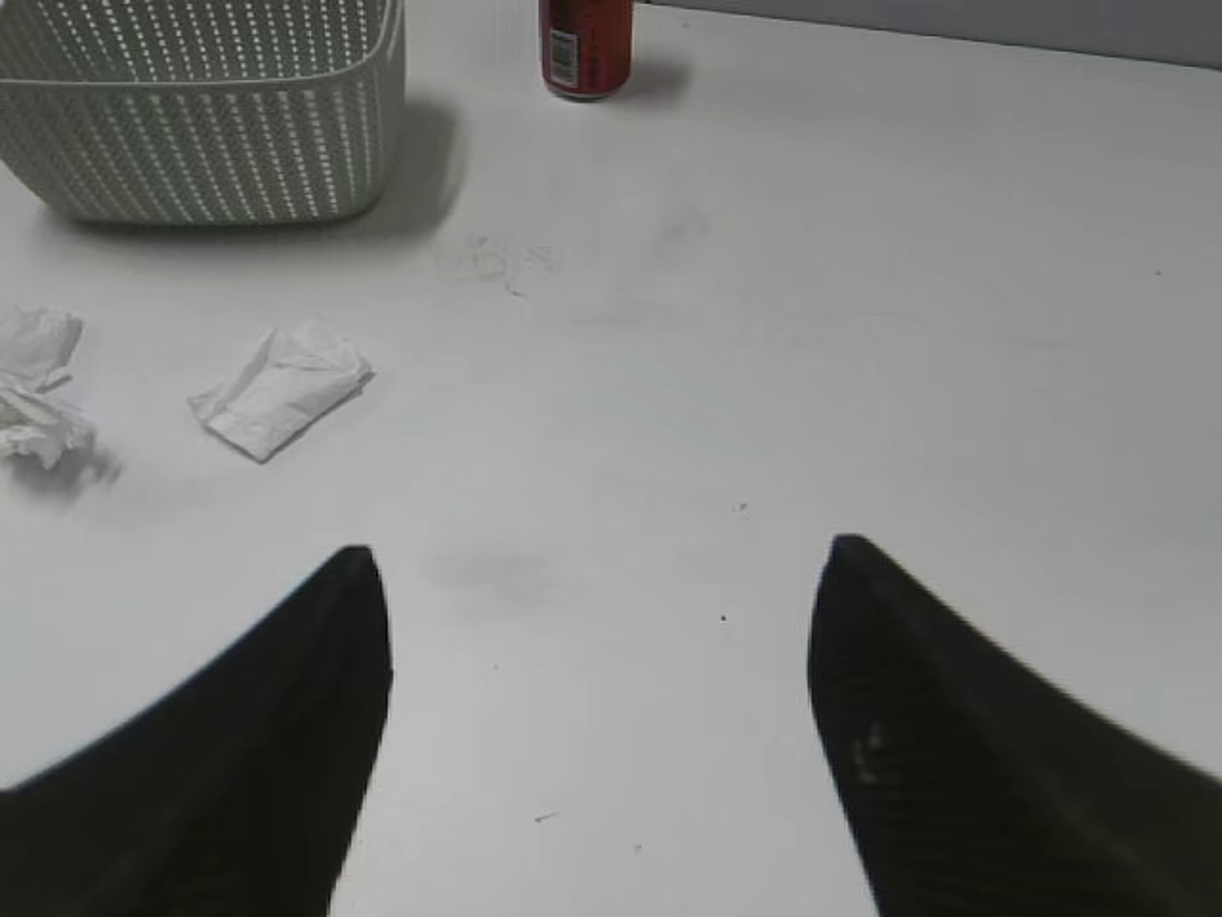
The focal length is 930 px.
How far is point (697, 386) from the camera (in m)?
0.427
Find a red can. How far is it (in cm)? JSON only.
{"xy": [583, 44], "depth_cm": 53.6}
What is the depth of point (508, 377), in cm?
42.9
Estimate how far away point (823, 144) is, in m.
0.541
